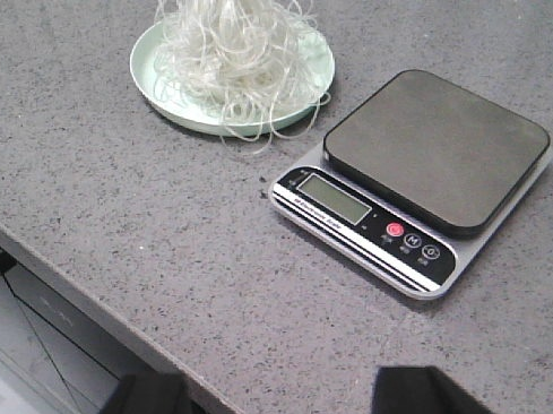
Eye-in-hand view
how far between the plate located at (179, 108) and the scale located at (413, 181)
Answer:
~21.0 cm
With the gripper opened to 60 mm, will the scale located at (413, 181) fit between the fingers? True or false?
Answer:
false
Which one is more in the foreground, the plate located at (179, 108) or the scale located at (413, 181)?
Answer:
The scale is closer to the camera.
